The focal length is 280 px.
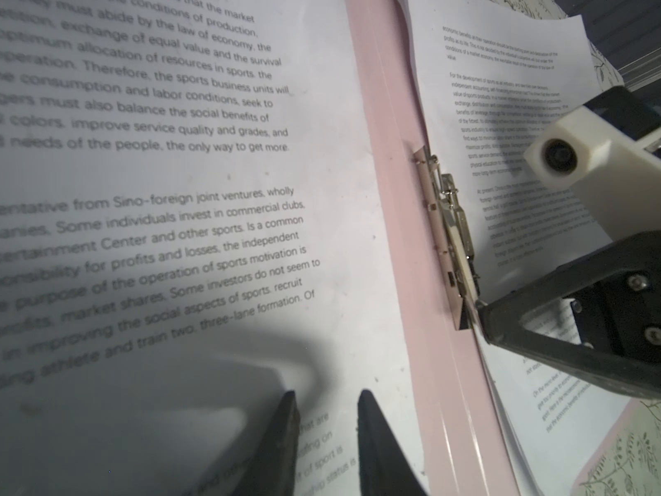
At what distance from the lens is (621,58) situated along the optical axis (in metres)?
0.557

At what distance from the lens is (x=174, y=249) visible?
0.284ft

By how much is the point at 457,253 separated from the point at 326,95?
9.9 cm

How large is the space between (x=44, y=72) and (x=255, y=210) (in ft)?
0.224

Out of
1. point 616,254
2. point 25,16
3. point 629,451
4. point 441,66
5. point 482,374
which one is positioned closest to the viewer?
point 25,16

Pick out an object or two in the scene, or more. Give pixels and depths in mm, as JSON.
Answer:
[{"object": "clip", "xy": [450, 240], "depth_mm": 148}]

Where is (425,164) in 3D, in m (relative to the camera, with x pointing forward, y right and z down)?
(0.150, 0.051, -0.042)

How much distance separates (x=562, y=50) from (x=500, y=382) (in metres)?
0.292

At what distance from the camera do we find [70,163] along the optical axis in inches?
3.04

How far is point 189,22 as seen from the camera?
0.103 metres

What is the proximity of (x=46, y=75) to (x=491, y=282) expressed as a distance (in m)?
0.207

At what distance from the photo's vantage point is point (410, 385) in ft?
0.404

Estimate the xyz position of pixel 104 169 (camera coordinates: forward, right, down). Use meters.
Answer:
(0.081, -0.067, -0.022)

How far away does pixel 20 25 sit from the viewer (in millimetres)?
77

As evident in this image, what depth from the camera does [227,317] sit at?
0.300 feet

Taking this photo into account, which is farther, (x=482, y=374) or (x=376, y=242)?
(x=482, y=374)

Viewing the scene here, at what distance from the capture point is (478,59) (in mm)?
203

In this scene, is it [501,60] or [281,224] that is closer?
[281,224]
